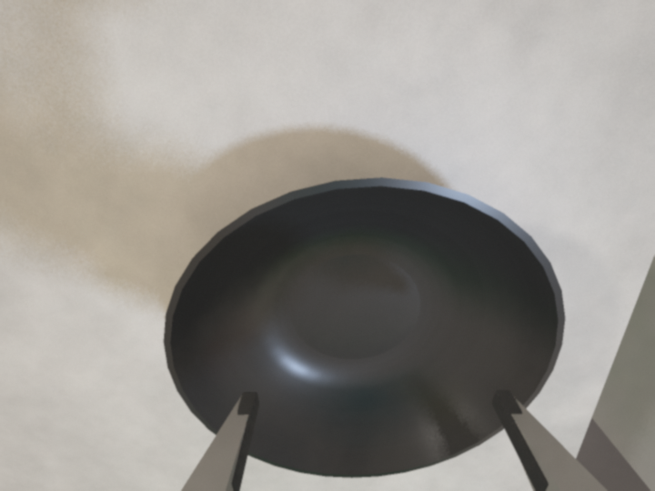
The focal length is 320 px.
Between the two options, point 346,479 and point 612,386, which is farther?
point 612,386

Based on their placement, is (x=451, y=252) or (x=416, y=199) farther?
(x=451, y=252)

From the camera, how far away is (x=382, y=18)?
127 millimetres

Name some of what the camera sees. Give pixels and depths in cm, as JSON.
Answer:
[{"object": "bowl", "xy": [365, 325], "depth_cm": 19.3}]

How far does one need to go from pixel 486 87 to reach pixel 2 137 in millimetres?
220

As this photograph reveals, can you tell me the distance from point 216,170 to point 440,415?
189 millimetres

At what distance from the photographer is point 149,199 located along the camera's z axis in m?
0.16

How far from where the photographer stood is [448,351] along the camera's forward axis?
0.19 metres

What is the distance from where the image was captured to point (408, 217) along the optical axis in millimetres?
145

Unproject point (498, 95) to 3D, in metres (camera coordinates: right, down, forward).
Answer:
(0.075, -0.066, 0.140)

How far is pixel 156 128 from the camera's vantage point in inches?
5.69

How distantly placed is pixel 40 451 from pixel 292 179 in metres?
0.30

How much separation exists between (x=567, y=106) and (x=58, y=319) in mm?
296

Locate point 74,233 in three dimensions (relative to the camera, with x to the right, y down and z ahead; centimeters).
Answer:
(-13.4, -0.6, 16.7)

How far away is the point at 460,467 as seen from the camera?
0.27m

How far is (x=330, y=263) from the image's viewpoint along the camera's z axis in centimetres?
17.3

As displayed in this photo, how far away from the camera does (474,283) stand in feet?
0.54

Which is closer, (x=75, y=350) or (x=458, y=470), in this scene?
(x=75, y=350)
